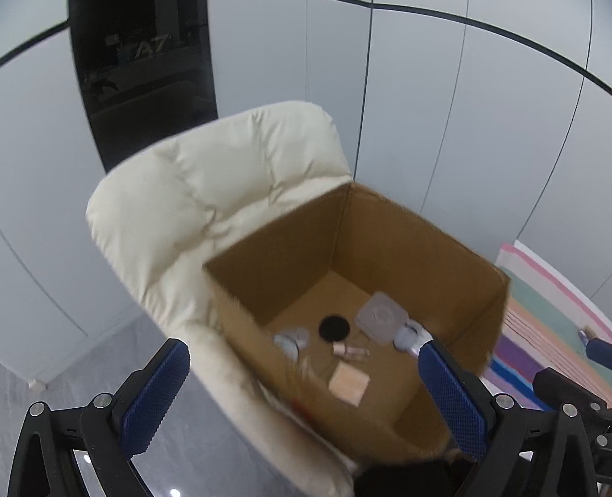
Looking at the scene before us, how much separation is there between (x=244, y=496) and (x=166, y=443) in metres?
0.28

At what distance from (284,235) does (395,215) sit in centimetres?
16.6

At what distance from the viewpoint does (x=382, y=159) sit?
1.25 m

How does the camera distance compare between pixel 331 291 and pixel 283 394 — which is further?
pixel 331 291

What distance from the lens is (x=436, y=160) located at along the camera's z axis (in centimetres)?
103.5

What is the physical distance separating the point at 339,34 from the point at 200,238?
95.8 cm

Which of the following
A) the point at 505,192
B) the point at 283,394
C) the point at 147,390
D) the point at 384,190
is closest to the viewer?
the point at 147,390

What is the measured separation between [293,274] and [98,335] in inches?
34.26

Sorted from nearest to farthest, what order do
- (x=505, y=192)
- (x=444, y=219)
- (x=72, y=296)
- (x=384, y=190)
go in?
(x=72, y=296) < (x=505, y=192) < (x=444, y=219) < (x=384, y=190)

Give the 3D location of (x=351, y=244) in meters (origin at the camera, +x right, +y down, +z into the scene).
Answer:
(0.081, -0.008, 0.481)

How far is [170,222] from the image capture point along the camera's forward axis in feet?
1.18

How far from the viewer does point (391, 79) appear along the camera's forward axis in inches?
38.54

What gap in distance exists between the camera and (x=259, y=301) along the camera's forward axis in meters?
0.40

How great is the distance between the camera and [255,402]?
28.0 centimetres

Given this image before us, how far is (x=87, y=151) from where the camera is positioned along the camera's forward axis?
50.2 centimetres

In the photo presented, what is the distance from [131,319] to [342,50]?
4.395ft

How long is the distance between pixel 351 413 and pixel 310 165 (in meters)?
0.44

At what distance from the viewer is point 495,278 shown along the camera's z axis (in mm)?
310

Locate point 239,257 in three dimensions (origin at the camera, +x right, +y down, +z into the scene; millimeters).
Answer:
(-77, 10, 311)

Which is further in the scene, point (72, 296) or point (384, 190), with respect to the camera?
point (384, 190)

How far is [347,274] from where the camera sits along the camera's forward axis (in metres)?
0.53

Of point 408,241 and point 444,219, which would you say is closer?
point 408,241

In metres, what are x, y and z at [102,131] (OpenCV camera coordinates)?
(-0.514, -0.309, 0.512)
